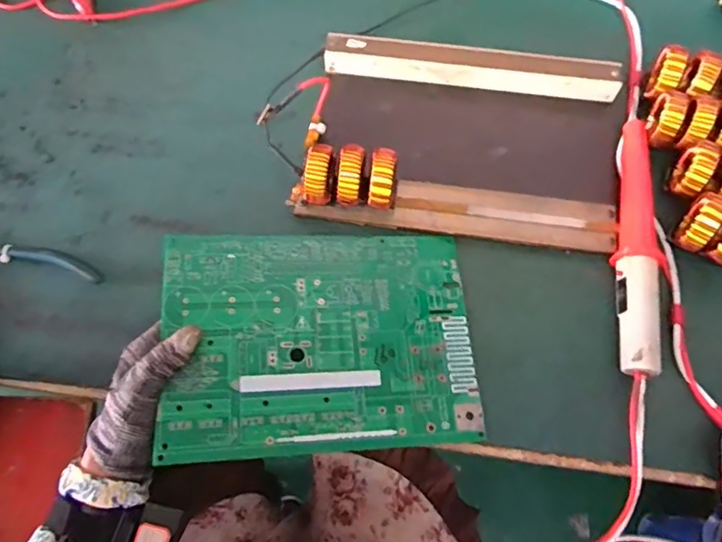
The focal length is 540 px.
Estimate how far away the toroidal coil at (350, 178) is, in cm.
49.2
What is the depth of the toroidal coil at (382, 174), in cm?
49.0
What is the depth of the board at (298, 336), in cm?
44.7
